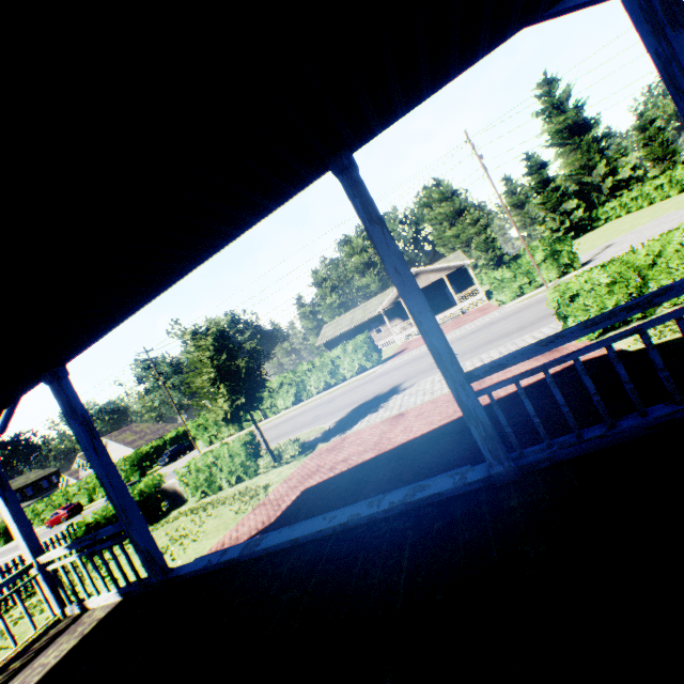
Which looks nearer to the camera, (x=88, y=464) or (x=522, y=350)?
(x=522, y=350)

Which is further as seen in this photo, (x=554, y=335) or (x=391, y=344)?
(x=391, y=344)

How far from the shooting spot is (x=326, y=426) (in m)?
16.5

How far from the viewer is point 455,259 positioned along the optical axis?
138 feet

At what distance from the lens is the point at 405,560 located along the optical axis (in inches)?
115

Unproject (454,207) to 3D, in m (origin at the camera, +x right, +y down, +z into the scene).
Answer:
(24.91, -29.63, 75.56)

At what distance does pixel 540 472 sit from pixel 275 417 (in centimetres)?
2999

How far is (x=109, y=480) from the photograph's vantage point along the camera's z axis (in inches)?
192

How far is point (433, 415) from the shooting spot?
10117 millimetres

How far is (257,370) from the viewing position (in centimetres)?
1441

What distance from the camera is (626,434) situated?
2947mm

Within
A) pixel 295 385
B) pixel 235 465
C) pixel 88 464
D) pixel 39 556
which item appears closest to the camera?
pixel 39 556

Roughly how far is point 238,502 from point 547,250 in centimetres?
2555

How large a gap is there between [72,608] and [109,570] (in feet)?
4.34

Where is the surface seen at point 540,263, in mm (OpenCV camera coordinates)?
(14411, -5710, 24859)

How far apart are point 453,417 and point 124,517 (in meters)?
7.24

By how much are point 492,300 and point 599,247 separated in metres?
10.2

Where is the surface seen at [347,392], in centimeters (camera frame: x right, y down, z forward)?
(41, 358, 2412)

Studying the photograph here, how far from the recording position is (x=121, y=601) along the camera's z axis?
17.0 feet

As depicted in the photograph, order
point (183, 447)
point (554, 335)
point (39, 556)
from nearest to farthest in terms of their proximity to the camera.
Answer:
point (554, 335), point (39, 556), point (183, 447)

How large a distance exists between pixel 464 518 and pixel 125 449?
6361 cm

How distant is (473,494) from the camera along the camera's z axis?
3318mm

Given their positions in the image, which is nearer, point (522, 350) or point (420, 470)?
point (522, 350)
